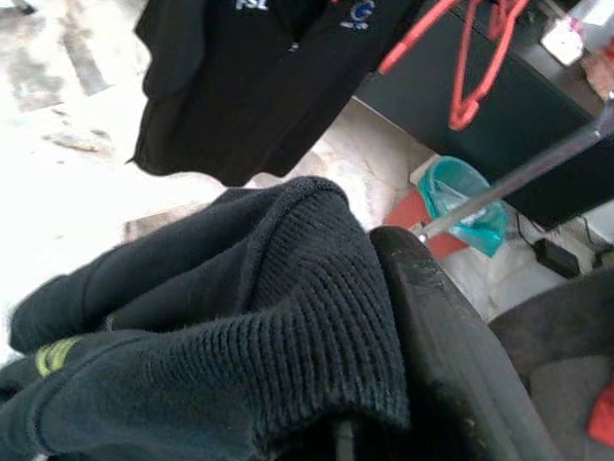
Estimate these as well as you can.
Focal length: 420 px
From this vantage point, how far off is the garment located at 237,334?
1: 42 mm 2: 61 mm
2: 61 mm
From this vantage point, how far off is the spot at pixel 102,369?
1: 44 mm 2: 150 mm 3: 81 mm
3: 81 mm
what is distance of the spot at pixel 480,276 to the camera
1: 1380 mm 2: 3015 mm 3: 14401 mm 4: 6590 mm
1: 1380 mm
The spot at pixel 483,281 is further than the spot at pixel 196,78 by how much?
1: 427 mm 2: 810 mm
2: 810 mm
